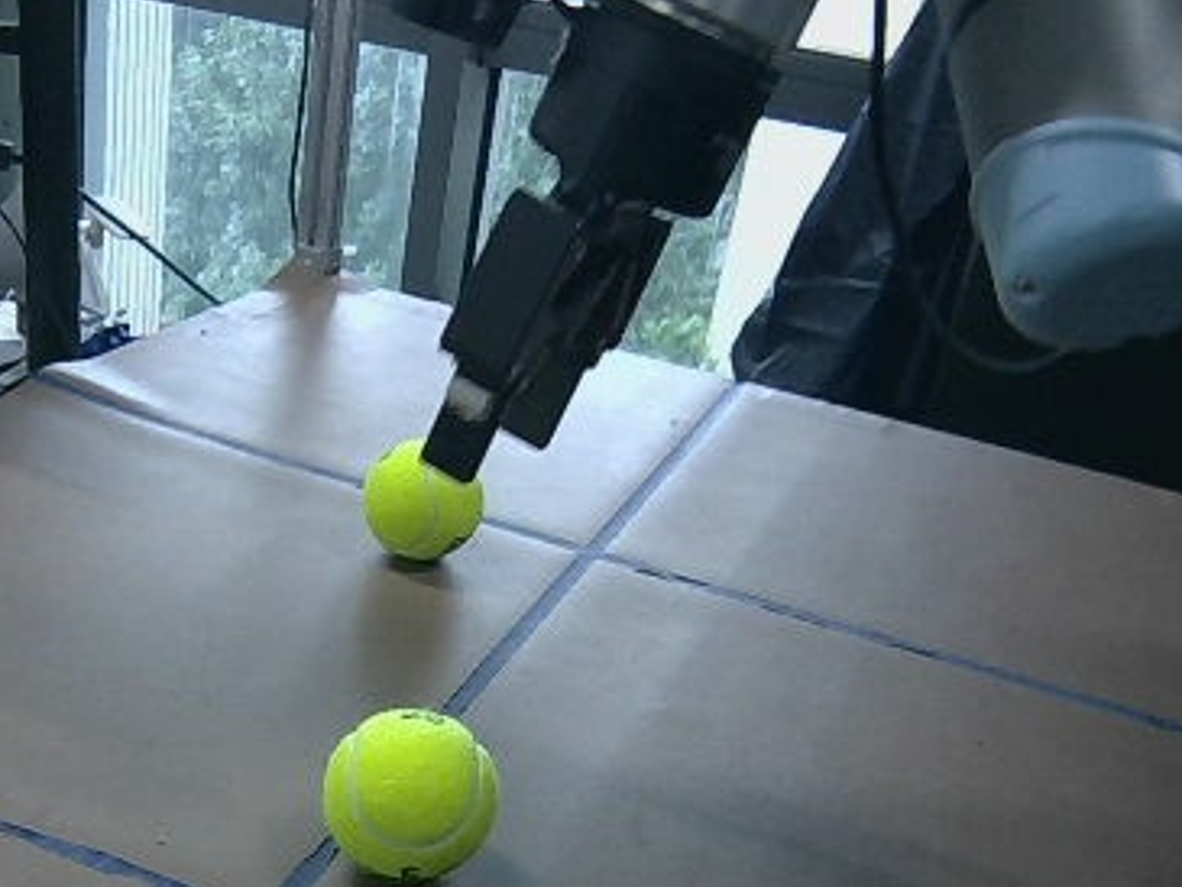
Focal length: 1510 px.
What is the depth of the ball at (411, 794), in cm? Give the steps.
Physical size ~ 6.6 cm
Edges: (325, 794), (497, 794)
Apparent size = 497 - 325 = 172 px
Depth = focal length * physical size / apparent size = 1510 * 6.6 / 172 = 57.9 cm
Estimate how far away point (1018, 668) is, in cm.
83.7
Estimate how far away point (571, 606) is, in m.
0.83
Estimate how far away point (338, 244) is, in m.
1.32
